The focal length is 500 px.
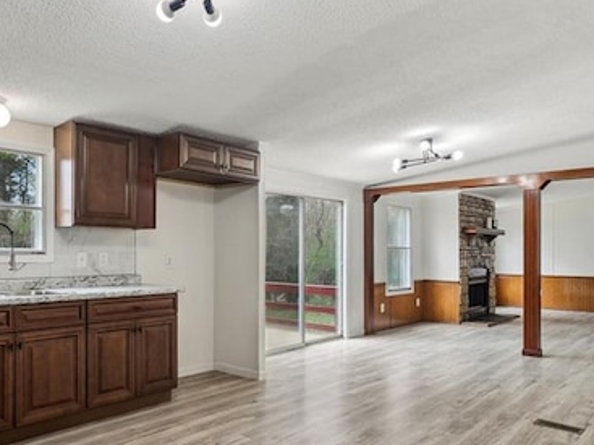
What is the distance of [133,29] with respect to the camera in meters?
2.67

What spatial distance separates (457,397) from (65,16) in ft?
12.9

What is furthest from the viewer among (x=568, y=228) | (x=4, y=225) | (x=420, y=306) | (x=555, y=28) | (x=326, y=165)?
(x=568, y=228)

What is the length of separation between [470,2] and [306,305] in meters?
4.60

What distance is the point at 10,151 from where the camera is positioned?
3716 millimetres

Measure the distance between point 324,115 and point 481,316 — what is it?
21.5 ft

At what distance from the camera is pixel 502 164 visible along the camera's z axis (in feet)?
20.5

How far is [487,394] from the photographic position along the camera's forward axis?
433 cm

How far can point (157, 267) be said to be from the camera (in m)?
4.62

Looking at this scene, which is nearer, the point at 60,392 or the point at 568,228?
the point at 60,392

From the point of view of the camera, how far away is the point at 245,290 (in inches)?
191

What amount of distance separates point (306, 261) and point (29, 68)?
4128mm

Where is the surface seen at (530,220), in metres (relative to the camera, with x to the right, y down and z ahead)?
(2.89, 0.00, 6.34)

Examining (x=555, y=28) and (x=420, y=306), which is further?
(x=420, y=306)

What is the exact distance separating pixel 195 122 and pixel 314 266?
122 inches

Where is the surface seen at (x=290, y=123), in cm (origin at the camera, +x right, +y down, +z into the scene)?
(-6, -85, 442)

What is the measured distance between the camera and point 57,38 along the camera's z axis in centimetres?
266

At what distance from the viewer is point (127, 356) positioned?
11.9 feet

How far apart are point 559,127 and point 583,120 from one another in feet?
0.72

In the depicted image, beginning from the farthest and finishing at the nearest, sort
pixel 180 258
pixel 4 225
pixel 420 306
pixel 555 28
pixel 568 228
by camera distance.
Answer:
1. pixel 568 228
2. pixel 420 306
3. pixel 180 258
4. pixel 4 225
5. pixel 555 28

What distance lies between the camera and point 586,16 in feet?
9.57

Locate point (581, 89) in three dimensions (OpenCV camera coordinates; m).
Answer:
(2.19, -1.01, 4.02)

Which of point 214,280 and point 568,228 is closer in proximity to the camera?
point 214,280
